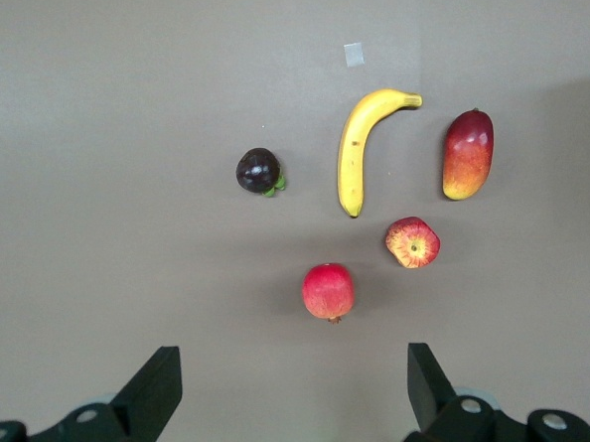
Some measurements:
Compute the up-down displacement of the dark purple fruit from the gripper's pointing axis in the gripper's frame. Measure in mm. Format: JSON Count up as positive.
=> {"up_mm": 76}
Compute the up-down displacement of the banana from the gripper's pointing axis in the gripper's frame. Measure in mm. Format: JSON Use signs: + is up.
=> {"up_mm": 170}
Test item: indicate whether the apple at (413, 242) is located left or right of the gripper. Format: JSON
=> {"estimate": "right"}
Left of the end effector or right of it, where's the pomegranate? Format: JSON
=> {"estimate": "right"}
